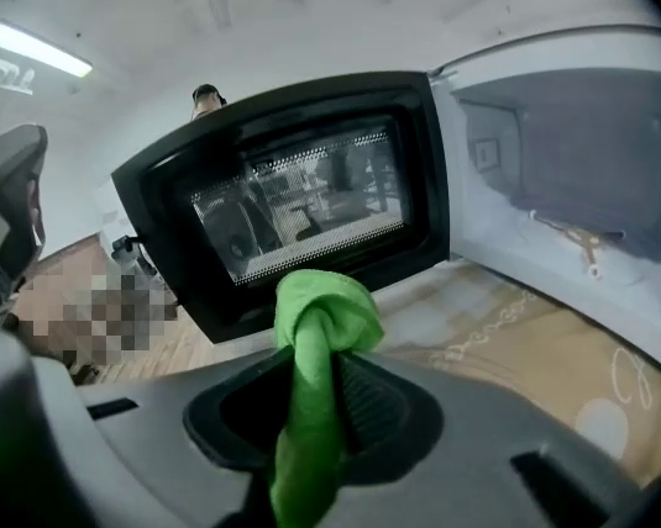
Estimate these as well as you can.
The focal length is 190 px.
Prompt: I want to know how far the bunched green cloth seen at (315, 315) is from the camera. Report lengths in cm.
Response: I'd say 10.3 centimeters.

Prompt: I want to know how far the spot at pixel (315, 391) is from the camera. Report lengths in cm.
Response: I'd say 8.7 centimeters.

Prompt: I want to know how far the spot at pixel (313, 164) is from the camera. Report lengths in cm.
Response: I'd say 16.6 centimeters.

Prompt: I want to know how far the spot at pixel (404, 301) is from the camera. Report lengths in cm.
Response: I'd say 22.1 centimeters.

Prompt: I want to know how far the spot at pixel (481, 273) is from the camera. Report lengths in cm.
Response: I'd say 21.8 centimeters.

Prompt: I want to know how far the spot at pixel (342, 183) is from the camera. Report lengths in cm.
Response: I'd say 18.3 centimeters.

